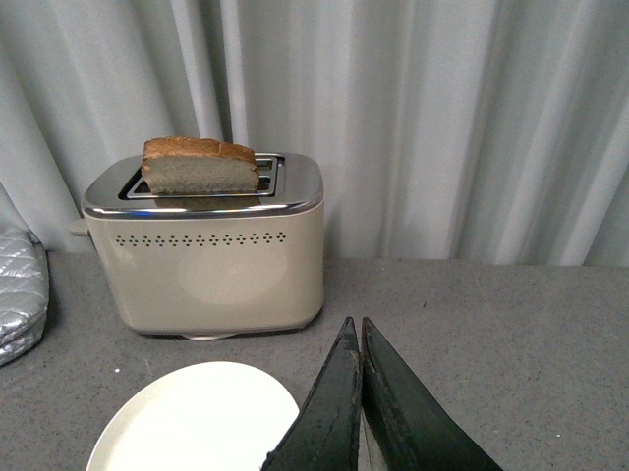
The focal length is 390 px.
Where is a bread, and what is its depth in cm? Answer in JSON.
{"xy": [200, 166], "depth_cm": 34.3}
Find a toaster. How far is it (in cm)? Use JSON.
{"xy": [212, 249], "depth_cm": 39.4}
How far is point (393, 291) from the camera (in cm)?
54.8
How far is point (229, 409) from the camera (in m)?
0.389
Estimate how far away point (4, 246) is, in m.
0.584
